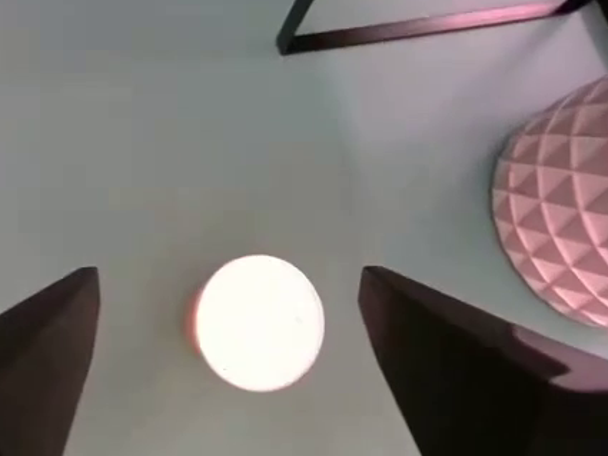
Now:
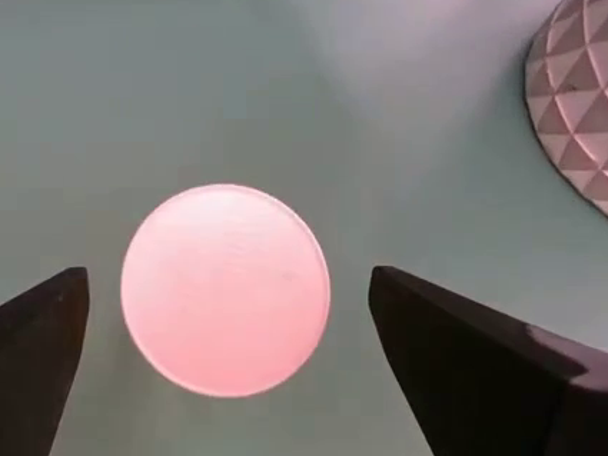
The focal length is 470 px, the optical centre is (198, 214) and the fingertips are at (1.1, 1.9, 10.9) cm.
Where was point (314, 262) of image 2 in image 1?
[314, 310]
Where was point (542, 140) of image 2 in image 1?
[496, 222]
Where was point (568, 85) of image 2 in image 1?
[520, 189]
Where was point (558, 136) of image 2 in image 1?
[506, 224]
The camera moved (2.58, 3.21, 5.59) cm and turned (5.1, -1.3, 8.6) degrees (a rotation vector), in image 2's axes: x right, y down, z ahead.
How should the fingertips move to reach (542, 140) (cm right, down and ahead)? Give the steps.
Match in image 1: (496, 222)
Lens distortion: small
With the camera's turn undone = (496, 222) rotated by (-5.1, 1.3, -8.6) degrees = (512, 218)
Parallax in y = 218 - 140 = 78 px
Pixels from centre = 218 - 214 = 4 px
Depth = (focal length * move down - pixels from centre * move ahead) / parallax = (470 * 3.21 - 4 * 5.59) / 78 = (1508.7 - 22.36) / 78 = 1486.34 / 78 = 19.1 cm
Right of the camera ~ 14.2 cm
Down from the camera ~ -3.0 cm
Offset = (right, down, depth) - fingertips = (14.2, -3.0, 19.1) - (1.1, 1.9, 10.9) = (13.1, -4.9, 8.2) cm
Between the fingers? no
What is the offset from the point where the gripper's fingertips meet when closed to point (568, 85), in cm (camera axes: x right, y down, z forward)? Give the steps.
Match in image 1: (520, 189)
Lens distortion: small
With the camera's turn undone = (520, 189) rotated by (-5.1, 1.3, -8.6) degrees = (530, 181)
Parallax in y = 181 - 85 = 96 px
Pixels from centre = 181 - 214 = -33 px
Depth = (focal length * move down - pixels from centre * move ahead) / parallax = (470 * 3.21 - (-33) * 5.59) / 96 = (1508.7 - (-184.47)) / 96 = 1693.17 / 96 = 17.6 cm
Right of the camera ~ 14.1 cm
Down from the camera ~ -4.9 cm
Offset = (right, down, depth) - fingertips = (14.1, -4.9, 17.6) - (1.1, 1.9, 10.9) = (13.0, -6.8, 6.7) cm
Between the fingers? no
